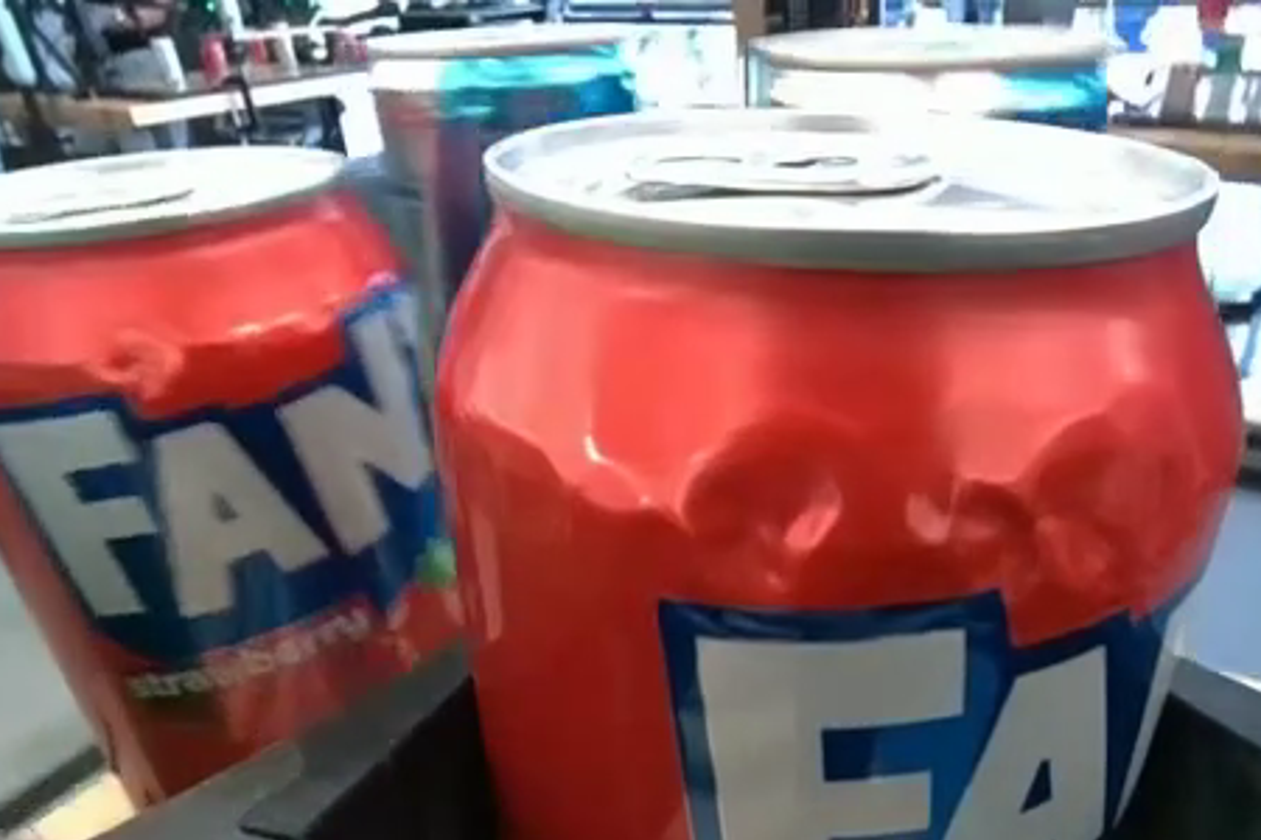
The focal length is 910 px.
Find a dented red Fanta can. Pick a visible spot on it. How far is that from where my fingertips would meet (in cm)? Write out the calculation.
Where the fingertips would meet: pixel (796, 671), depth ≈ 11.0 cm
Dented red Fanta can: pixel (830, 533), depth ≈ 5.9 cm
Ahead = object depth − fingertip depth = 5.9 − 11.0 = -5.1 cm
Right of the fingertips ≈ -0.2 cm
Down from the fingertips ≈ -1.8 cm
Distance = √(ahead² + right² + down²) = √((-5.1)² + (-0.2)² + (-1.8)²) = 5.4 cm
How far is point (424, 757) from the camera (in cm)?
7.7
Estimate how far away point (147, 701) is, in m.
0.13
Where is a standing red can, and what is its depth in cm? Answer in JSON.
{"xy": [155, 446], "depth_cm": 11.3}
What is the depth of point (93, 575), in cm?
12.0
